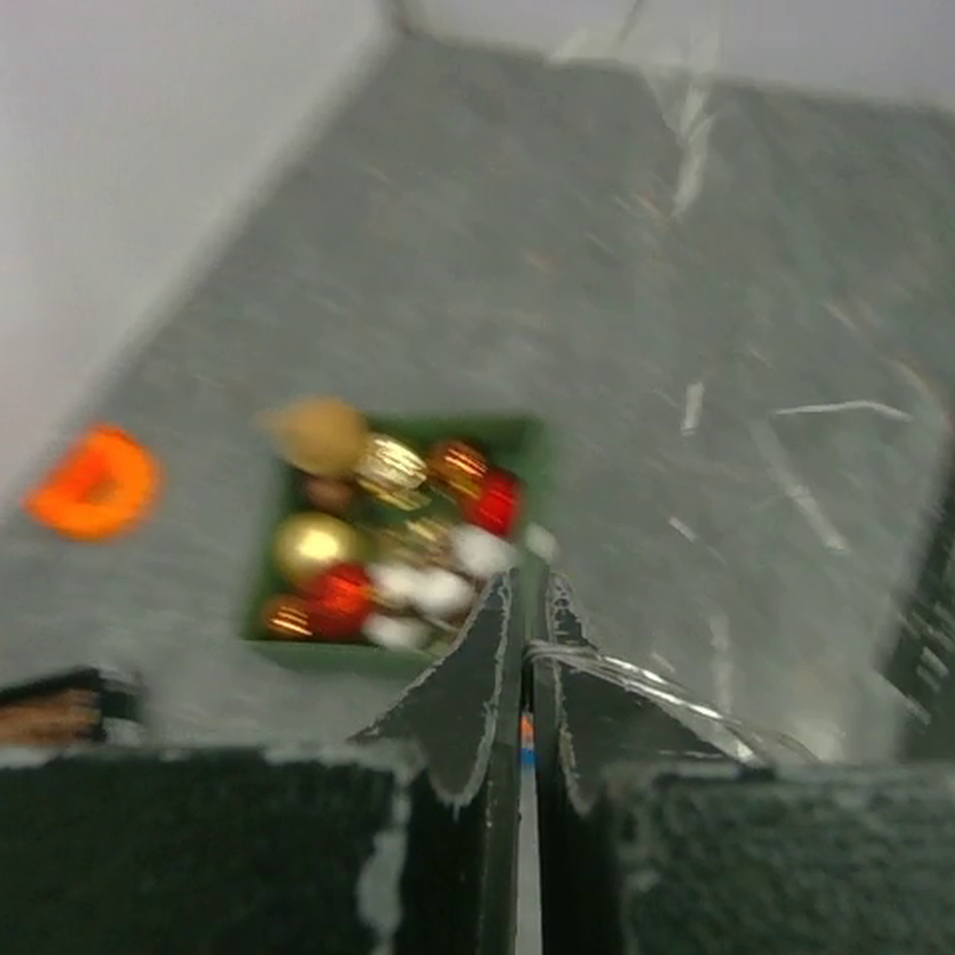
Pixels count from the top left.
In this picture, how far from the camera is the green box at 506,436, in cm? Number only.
64.2
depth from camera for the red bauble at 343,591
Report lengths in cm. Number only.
56.9
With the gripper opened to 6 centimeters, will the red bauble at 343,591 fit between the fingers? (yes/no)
Yes.
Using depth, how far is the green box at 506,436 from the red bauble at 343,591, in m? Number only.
0.166
